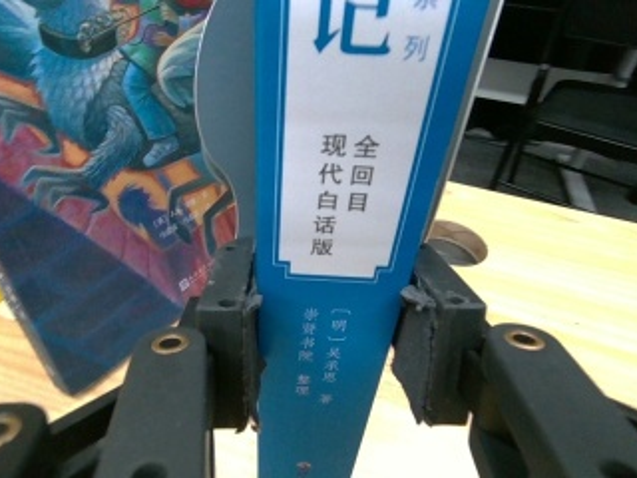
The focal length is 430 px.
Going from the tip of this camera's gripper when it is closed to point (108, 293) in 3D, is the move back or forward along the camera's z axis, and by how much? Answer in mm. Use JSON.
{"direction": "forward", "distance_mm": 69}

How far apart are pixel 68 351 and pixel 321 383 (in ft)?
0.427

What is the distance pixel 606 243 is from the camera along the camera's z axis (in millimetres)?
319

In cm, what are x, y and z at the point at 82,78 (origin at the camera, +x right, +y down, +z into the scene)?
(-9.0, -6.1, 15.8)

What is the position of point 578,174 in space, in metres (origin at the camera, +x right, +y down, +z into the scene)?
(1.023, -0.256, 1.786)

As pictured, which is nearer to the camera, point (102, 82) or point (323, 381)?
point (323, 381)

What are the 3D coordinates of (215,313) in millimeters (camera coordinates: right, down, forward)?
(-17, 12, 71)

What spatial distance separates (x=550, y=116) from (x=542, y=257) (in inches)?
40.22

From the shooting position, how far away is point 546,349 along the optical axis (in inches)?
2.70

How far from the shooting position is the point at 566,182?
1722 millimetres

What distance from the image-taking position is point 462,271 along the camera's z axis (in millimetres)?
277

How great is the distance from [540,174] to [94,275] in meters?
1.905

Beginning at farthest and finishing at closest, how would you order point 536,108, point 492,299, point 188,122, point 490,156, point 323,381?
1. point 490,156
2. point 536,108
3. point 492,299
4. point 188,122
5. point 323,381

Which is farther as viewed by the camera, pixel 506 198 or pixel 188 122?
pixel 506 198

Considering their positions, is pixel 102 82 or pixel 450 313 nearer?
pixel 450 313

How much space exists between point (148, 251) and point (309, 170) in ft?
0.500

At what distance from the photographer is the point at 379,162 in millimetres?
67

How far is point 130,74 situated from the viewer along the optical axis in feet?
0.575

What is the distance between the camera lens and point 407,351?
0.277 ft

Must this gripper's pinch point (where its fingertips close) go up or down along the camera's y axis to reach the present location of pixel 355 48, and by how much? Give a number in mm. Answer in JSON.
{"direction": "up", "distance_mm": 34}

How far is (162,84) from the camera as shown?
0.624 feet

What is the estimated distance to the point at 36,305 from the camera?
15.6cm

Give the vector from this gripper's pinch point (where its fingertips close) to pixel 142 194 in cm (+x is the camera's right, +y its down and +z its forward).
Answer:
(-8.0, -2.9, 7.7)

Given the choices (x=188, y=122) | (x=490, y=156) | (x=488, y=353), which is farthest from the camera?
(x=490, y=156)

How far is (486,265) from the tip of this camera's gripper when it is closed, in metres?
0.202

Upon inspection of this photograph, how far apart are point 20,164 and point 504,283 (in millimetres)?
259

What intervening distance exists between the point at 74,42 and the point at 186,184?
0.078 meters
